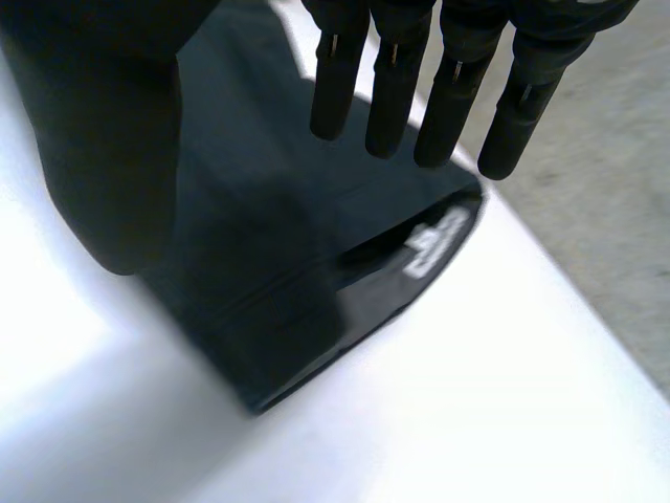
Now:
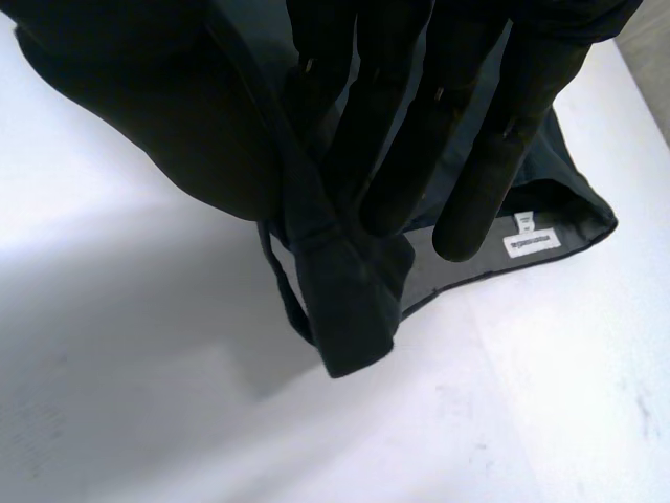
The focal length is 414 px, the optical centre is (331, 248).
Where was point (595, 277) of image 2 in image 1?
[441, 327]
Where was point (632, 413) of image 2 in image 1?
[503, 458]
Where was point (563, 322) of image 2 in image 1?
[413, 383]
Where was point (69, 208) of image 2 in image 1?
out of view
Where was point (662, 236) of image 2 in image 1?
[503, 271]
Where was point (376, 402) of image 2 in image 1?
out of view
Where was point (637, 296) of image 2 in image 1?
[488, 335]
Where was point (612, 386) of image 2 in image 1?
[478, 436]
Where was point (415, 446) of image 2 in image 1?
out of view
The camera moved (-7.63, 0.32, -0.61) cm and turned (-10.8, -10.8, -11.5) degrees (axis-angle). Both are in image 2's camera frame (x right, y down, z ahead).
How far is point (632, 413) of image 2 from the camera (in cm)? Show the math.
Same point in image 1: (503, 458)
Lens distortion: small
Without the rotation = (503, 458) rotated by (10.8, 10.8, 11.5) degrees = (543, 418)
Parallax in x = 543 - 632 = -89 px
Pixels from centre = 543 - 331 = 212 px
Depth = (focal length * move right - pixels from centre * move ahead) / parallax = (414 * (-7.63) - 212 * (-0.61)) / (-89) = (-3158.82 - (-129.32)) / (-89) = -3029.5 / (-89) = 34.0 cm
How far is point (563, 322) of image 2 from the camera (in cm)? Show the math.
Same point in image 1: (413, 383)
Lens distortion: small
Without the rotation = (413, 383) rotated by (10.8, 10.8, 11.5) degrees = (470, 327)
Parallax in x = 470 - 563 = -93 px
Pixels from centre = 470 - 331 = 139 px
Depth = (focal length * move right - pixels from centre * move ahead) / parallax = (414 * (-7.63) - 139 * (-0.61)) / (-93) = (-3158.82 - (-84.79)) / (-93) = -3074.03 / (-93) = 33.1 cm
